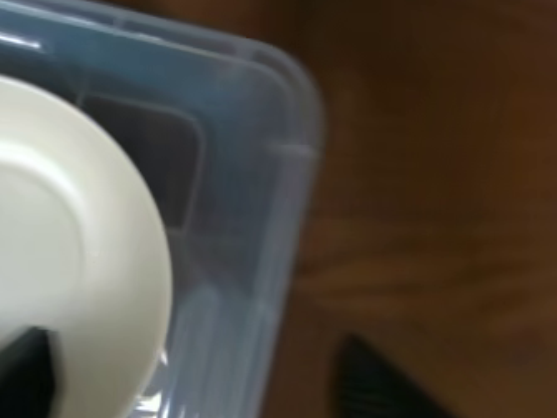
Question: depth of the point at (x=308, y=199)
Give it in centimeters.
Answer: 33.3 cm

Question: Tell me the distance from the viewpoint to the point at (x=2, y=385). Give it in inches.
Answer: 2.9 in

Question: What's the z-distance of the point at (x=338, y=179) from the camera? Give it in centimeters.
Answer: 33.7 cm

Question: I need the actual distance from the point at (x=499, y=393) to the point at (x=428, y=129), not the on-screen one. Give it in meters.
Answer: 0.180 m

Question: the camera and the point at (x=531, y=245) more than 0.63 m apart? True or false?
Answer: false

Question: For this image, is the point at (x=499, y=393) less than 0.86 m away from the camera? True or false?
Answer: true

